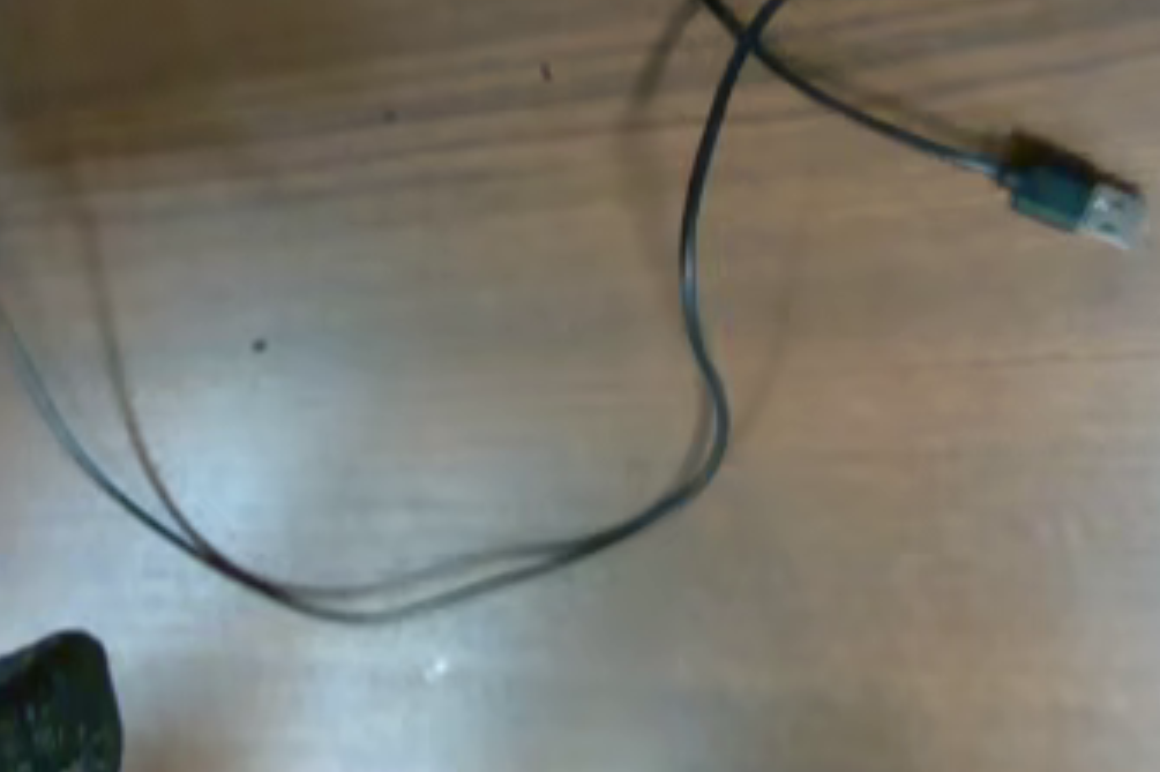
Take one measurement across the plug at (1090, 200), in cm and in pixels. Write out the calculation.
Actual size ≈ 3.5 cm
Edges: (1002, 165), (1141, 221)
Size in the image = √((1141 - 1002)² + (221 - 165)²) = 150 px
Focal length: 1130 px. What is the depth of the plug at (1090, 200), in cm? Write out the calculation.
Depth = focal length · actual size / size in the image = 1130 · 3.5 / 150 = 26.4 cm
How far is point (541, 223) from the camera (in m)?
0.320
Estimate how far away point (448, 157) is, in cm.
32.1
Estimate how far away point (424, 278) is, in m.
0.339
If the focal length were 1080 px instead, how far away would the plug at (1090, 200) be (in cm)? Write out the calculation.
Depth = focal length · actual size / size in the image = 1080 · 3.5 / 150 = 25.2 cm
